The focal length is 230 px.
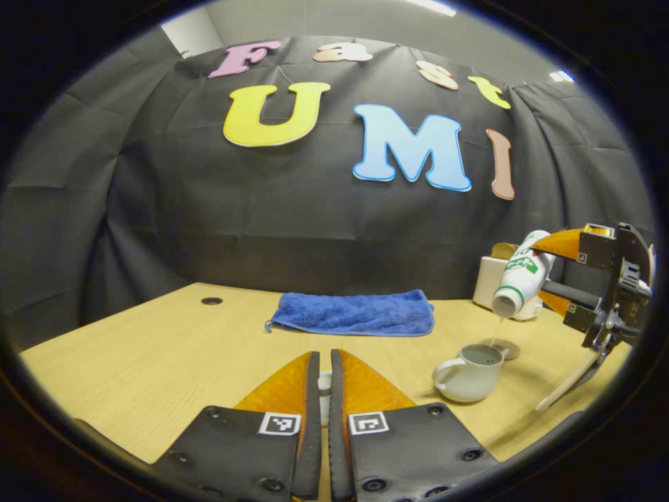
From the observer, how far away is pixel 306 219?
23.54 inches

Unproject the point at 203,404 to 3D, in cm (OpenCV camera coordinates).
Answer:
(-14.1, 19.3, 15.2)

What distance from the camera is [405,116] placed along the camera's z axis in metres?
0.59

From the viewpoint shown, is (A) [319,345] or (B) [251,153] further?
(B) [251,153]

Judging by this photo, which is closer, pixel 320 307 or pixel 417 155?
pixel 320 307

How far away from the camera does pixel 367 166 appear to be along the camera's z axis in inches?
23.49

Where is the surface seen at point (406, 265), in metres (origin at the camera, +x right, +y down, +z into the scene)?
(0.217, 0.051, 0.636)

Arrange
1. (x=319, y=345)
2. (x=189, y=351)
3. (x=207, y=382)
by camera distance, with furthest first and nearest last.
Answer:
(x=319, y=345), (x=189, y=351), (x=207, y=382)

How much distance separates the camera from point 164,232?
0.54 metres

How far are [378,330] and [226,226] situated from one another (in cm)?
50.7

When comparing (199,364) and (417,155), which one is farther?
(417,155)

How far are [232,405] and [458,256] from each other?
2.339ft

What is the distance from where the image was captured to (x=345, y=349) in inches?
13.42

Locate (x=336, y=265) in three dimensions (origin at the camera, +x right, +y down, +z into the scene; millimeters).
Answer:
(7, 46, 626)

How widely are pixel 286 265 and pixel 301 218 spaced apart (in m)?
0.16

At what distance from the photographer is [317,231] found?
60.4 cm

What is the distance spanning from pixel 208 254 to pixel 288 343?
433 mm

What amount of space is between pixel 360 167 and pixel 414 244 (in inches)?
11.80

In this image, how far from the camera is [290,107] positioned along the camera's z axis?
0.55m

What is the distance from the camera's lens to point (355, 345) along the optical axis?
1.176 ft

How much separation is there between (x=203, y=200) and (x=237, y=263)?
0.790ft

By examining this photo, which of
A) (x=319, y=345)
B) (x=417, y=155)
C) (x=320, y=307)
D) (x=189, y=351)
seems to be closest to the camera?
(x=189, y=351)

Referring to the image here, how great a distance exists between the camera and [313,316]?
41.3cm
